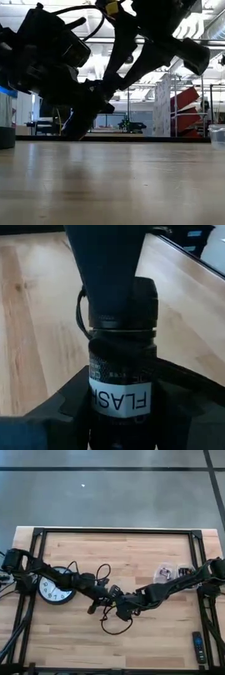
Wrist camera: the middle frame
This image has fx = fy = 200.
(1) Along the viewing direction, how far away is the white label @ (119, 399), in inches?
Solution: The white label @ (119, 399) has a depth from the camera of 2.9 in.
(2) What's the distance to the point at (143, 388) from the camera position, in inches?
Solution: Seen from the camera, the point at (143, 388) lies at a depth of 3.0 in.
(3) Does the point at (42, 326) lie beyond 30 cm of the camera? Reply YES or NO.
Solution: NO
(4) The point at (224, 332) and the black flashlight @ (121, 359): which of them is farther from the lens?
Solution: When the point at (224, 332) and the black flashlight @ (121, 359) are compared by camera distance, the farther is the point at (224, 332).
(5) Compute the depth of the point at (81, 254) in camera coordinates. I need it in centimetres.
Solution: The point at (81, 254) has a depth from the camera of 6.2 cm.
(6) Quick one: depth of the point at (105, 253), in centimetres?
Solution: In camera coordinates, the point at (105, 253) has a depth of 6.2 cm.
